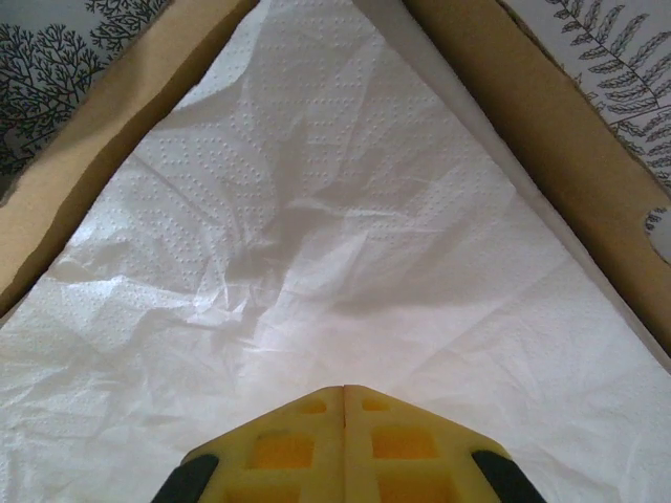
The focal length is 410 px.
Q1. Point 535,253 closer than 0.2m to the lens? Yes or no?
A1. yes

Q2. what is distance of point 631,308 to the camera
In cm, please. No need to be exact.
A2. 12cm

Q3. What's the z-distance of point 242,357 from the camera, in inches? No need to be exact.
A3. 4in

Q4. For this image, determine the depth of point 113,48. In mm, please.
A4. 129mm

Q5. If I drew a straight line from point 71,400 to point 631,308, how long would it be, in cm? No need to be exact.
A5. 17cm

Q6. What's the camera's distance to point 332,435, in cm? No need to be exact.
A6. 7cm

